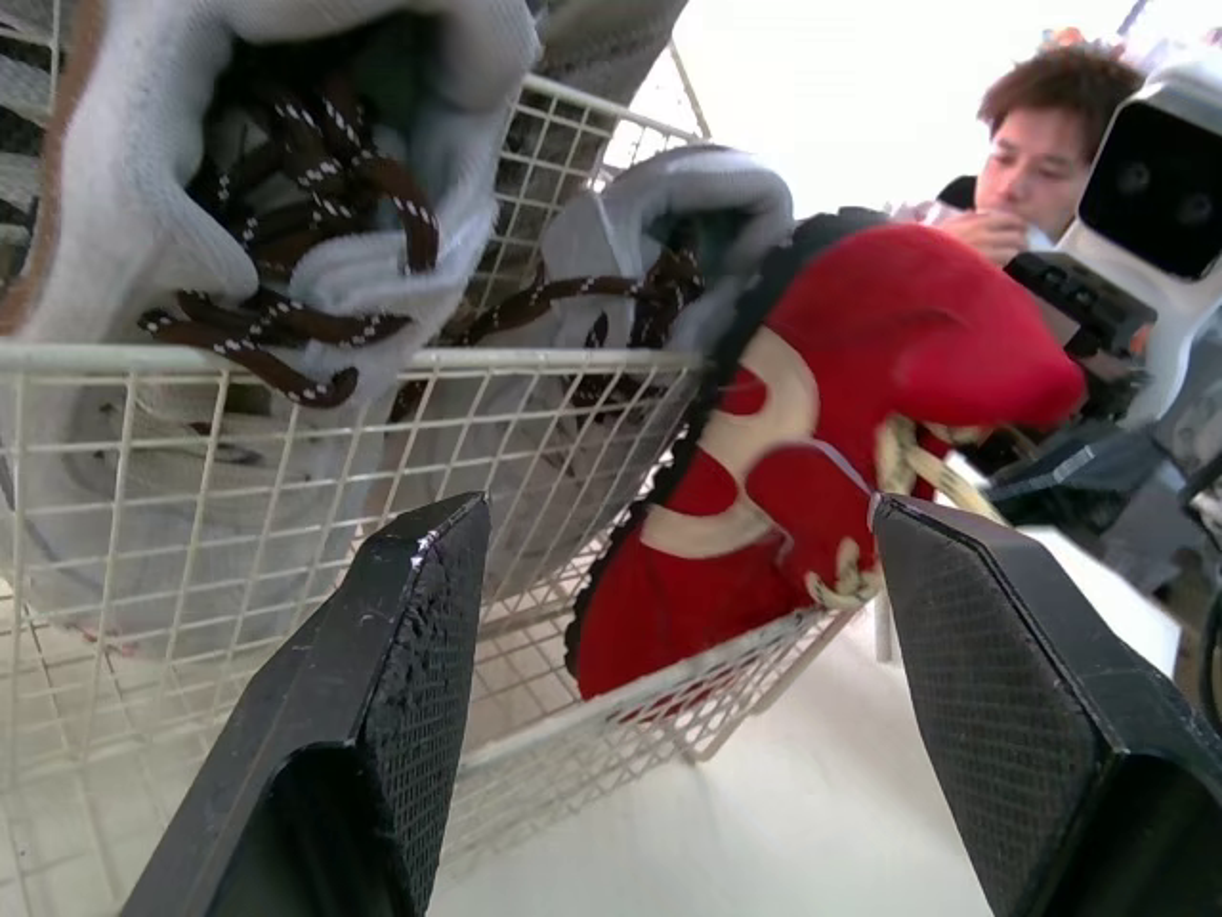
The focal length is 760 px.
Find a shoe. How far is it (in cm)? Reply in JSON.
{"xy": [881, 339], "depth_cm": 16.4}
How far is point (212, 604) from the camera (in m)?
0.169
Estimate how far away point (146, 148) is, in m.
0.100
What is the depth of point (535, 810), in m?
0.240
